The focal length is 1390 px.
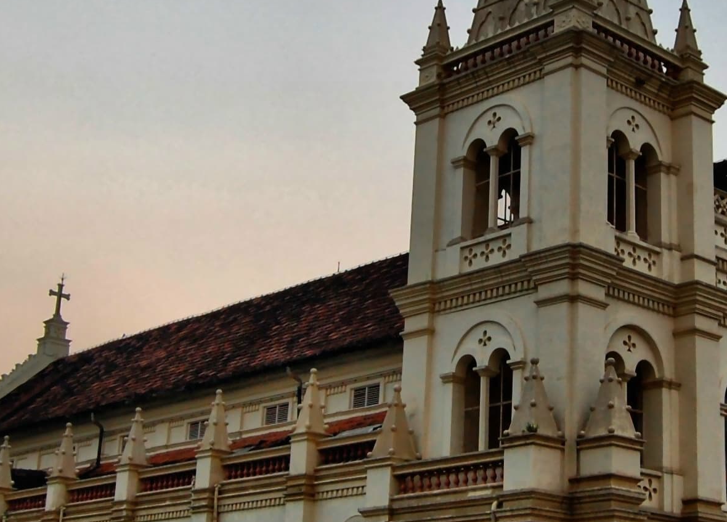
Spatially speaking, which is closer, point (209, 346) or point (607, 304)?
point (607, 304)

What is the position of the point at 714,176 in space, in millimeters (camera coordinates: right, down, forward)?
(8417, -2029, 32684)

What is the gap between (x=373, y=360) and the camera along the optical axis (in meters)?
34.4

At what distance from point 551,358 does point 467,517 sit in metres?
3.41

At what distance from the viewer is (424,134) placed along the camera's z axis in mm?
31243

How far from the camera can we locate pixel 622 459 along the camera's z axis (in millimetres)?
25148

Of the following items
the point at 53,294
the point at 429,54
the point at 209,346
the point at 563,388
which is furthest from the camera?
the point at 53,294

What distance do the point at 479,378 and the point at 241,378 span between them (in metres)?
12.0

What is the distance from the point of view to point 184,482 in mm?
35690

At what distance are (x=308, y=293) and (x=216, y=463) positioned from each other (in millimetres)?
9294

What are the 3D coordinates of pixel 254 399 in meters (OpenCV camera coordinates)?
(-2.96, 3.80, 38.78)

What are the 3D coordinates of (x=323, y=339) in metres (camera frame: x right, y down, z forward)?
(-1.02, 2.07, 36.78)

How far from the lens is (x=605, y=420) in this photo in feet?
83.4

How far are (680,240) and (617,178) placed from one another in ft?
6.45

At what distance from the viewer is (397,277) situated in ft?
126

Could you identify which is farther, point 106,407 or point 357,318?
point 106,407

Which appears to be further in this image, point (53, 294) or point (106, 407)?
point (53, 294)

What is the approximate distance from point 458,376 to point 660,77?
792cm

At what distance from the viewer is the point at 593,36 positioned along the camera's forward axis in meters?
28.2

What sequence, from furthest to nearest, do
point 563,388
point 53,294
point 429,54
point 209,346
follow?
point 53,294
point 209,346
point 429,54
point 563,388

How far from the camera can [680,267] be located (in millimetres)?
29201

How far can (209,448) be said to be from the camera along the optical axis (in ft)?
113

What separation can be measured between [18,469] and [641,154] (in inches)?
976
